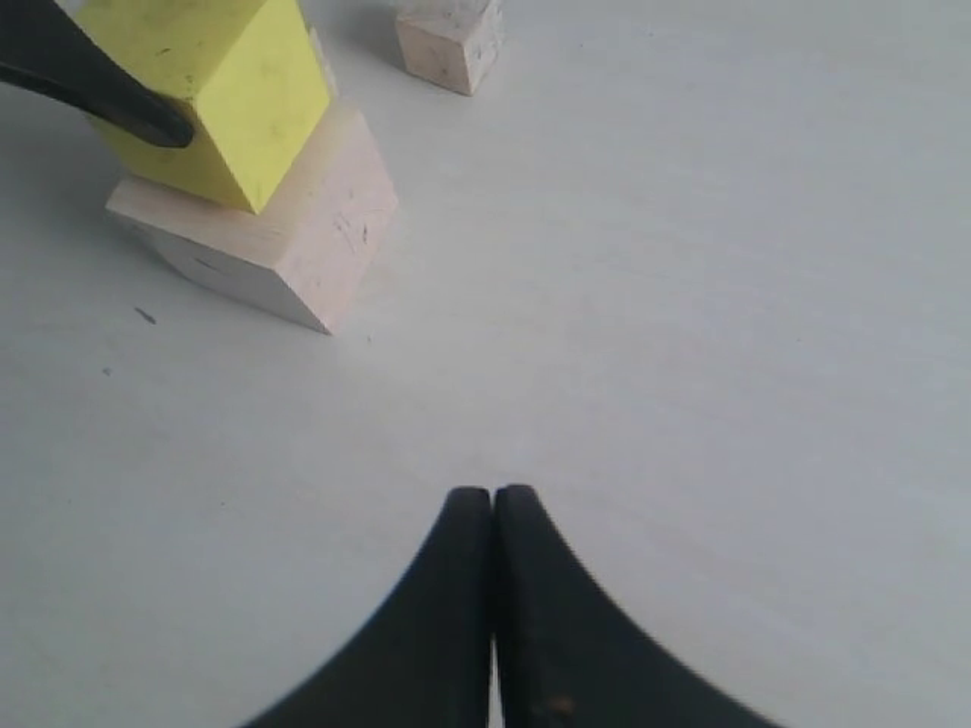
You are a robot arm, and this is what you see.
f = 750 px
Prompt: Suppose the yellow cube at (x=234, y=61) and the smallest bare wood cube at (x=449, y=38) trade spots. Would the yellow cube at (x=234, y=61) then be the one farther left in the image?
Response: no

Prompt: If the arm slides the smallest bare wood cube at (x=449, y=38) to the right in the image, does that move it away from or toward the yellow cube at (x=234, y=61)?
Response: away from

